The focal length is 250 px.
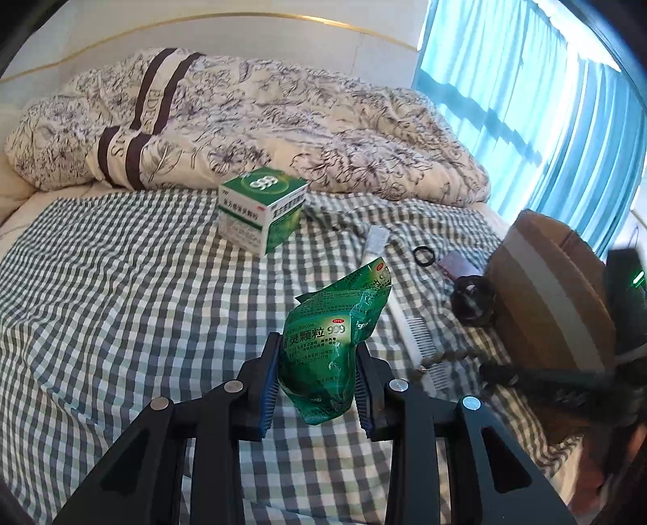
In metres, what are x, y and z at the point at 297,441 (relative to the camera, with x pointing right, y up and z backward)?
(-0.012, -0.122, -0.155)

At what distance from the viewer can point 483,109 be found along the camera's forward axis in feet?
3.439

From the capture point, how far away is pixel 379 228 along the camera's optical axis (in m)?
0.383

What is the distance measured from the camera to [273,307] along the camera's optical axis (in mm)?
246

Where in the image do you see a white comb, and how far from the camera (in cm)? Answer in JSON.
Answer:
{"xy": [409, 323], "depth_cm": 25.8}

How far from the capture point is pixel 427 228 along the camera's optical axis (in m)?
0.405

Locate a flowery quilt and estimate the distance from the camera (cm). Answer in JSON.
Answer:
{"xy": [283, 121], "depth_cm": 50.3}

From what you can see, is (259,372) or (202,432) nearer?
(202,432)

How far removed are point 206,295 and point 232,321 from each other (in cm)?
4.5

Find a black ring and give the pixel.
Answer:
(423, 255)

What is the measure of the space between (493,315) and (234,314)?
31.9cm

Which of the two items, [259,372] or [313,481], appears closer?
[259,372]

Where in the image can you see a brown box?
(554, 290)

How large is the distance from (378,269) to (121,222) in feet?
1.302

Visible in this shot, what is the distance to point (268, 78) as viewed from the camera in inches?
22.00

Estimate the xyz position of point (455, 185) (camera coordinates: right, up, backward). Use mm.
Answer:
(326, 212, -482)

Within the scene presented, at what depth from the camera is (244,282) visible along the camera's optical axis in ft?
0.871

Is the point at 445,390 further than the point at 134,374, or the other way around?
the point at 445,390

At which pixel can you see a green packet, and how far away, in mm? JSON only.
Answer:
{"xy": [336, 335], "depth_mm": 103}

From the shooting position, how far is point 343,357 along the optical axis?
100 millimetres

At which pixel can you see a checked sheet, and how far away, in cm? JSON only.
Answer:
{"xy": [121, 290], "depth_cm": 22.0}

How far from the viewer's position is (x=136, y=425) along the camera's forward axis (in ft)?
0.168

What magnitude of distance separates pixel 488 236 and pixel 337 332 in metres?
0.520
